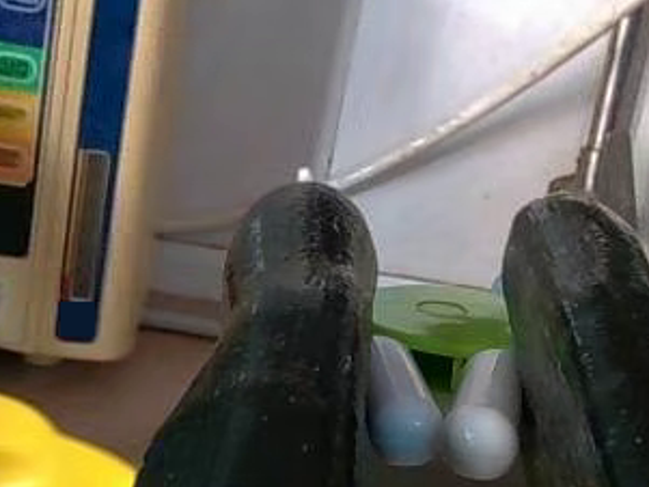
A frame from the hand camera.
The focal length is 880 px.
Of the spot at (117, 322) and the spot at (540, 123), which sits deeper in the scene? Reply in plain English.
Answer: My answer is the spot at (540, 123).
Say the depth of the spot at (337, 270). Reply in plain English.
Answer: The depth is 3.3 inches.
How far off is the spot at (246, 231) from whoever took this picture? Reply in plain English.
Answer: Roughly 3.9 inches.
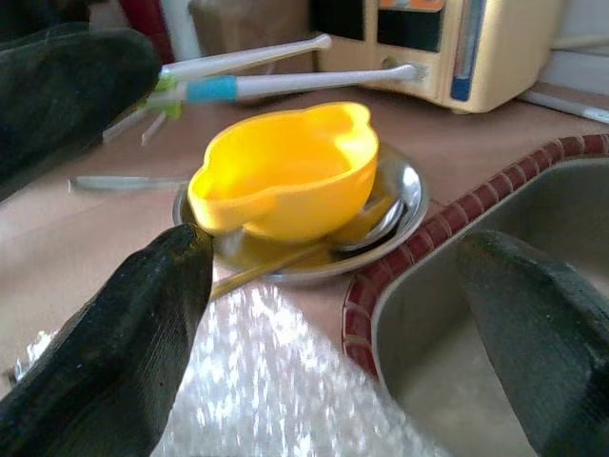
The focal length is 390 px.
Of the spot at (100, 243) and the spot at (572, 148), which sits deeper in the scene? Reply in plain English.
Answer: My answer is the spot at (572, 148).
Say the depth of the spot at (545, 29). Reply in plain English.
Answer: The depth is 13.1 inches.
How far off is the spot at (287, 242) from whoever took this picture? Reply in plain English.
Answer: Roughly 8.4 inches.
